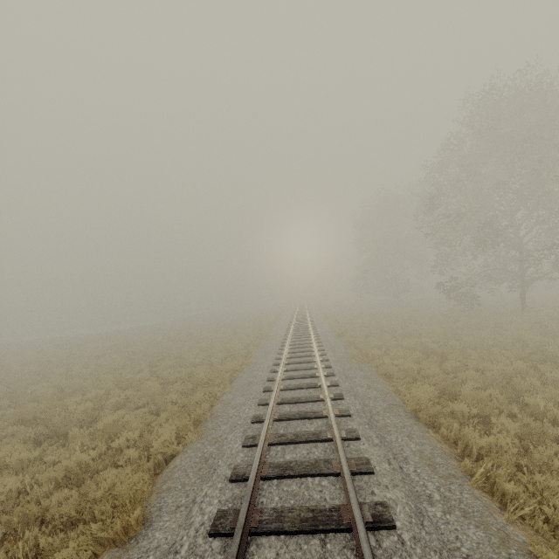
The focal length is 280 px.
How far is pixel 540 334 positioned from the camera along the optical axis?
14219 mm

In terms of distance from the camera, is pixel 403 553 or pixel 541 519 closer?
pixel 403 553

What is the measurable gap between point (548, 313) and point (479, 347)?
11873mm

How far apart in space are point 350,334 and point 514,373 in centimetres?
1120

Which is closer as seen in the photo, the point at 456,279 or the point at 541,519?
the point at 541,519

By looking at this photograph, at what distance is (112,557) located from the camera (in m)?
3.87

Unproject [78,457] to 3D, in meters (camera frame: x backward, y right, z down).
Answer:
(-6.37, -4.59, 4.05)

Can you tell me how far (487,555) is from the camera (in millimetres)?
3330

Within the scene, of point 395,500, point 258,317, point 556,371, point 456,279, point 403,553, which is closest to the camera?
point 403,553

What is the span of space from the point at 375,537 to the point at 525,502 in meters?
2.72

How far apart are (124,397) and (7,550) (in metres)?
6.58

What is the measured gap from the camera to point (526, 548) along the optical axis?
3.45m

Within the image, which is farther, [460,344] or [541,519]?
[460,344]

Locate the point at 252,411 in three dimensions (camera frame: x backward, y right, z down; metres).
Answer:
(-7.74, -0.74, 3.67)

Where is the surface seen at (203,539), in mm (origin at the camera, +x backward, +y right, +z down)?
(-3773, -1020, 3508)

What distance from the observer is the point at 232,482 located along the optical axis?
486cm

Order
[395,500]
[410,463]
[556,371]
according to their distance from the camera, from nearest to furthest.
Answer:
[395,500] < [410,463] < [556,371]

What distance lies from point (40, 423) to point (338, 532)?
10.6 m

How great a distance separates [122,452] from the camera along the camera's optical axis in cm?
714

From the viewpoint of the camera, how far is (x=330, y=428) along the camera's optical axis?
20.6ft

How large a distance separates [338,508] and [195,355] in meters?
15.2

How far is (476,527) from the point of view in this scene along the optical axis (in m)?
3.70
